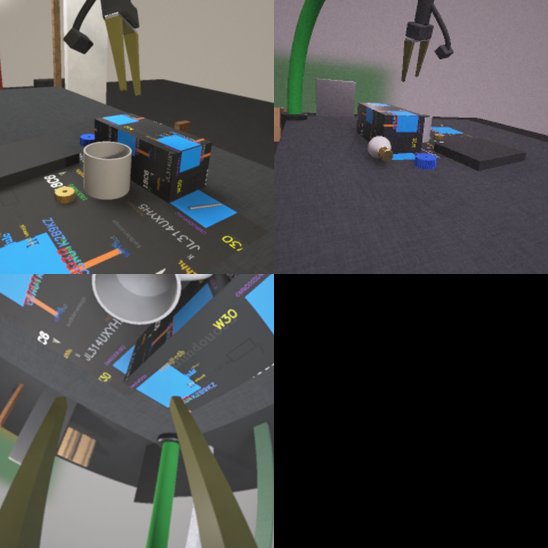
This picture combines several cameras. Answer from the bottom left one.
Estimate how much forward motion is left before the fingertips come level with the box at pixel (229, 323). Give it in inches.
2.1
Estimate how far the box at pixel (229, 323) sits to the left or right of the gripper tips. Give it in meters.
right by 0.101
